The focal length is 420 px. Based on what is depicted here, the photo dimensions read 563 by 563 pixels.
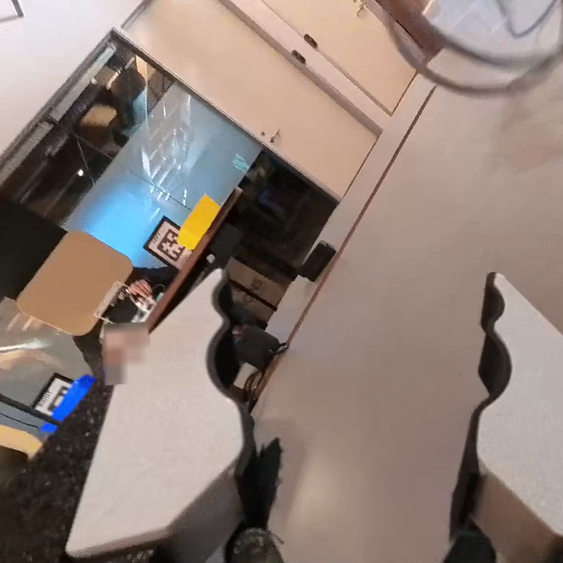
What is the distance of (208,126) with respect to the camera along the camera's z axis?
421.9cm

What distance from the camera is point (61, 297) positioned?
5.451ft

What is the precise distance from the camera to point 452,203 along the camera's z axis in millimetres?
352

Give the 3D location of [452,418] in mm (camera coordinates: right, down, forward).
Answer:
(89, 71, 201)

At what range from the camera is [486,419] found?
71 mm

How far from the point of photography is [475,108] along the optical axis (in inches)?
17.40

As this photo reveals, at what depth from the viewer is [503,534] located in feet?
0.198

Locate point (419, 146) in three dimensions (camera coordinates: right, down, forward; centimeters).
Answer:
(18.5, -17.5, 54.2)

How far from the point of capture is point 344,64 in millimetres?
4606

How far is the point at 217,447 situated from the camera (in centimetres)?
7.4

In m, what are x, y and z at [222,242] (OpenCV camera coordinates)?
(-0.220, -0.154, 1.848)

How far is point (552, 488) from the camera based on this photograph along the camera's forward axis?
5.8cm
